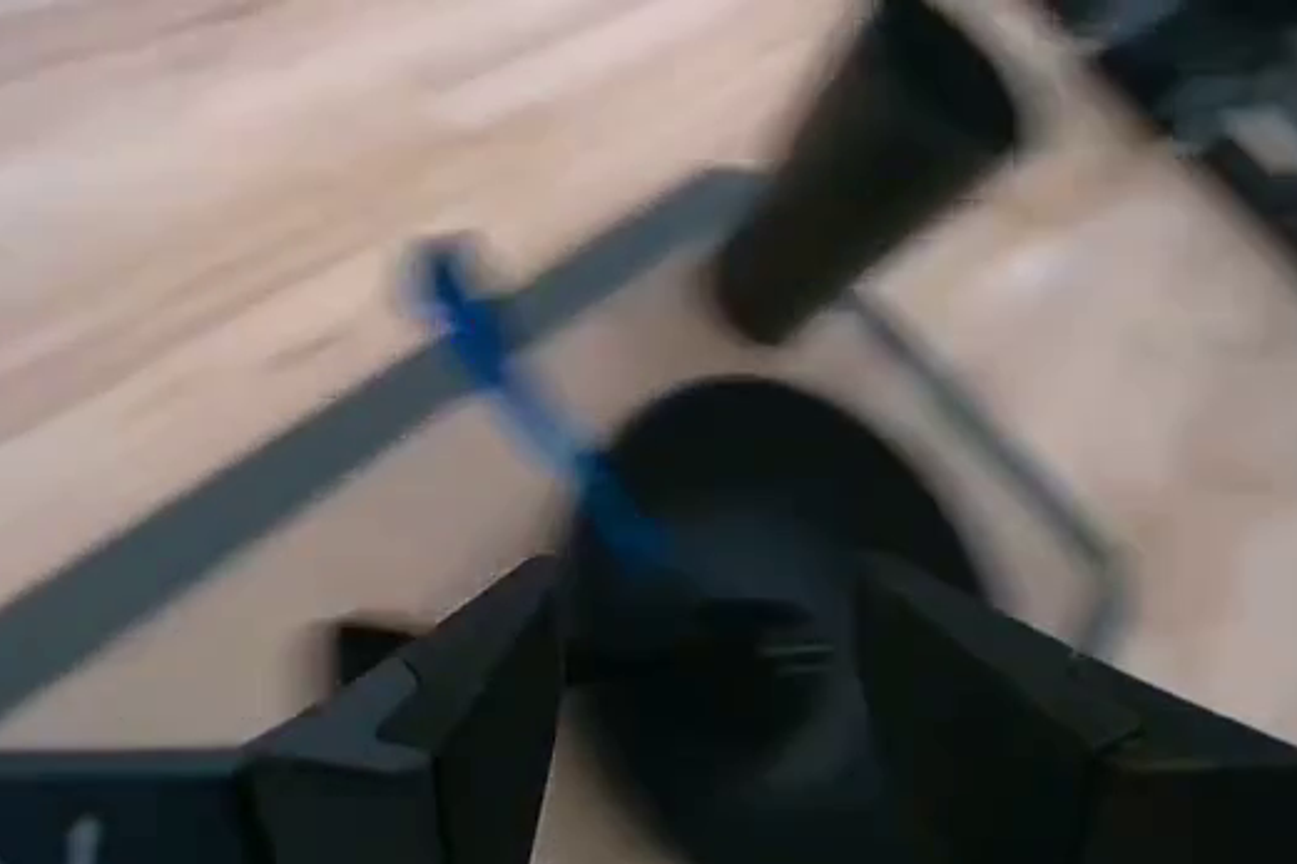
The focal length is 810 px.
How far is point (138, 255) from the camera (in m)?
0.26
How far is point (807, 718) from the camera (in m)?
0.26
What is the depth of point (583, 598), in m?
0.21
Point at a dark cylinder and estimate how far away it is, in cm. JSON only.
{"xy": [902, 138], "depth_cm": 25.0}
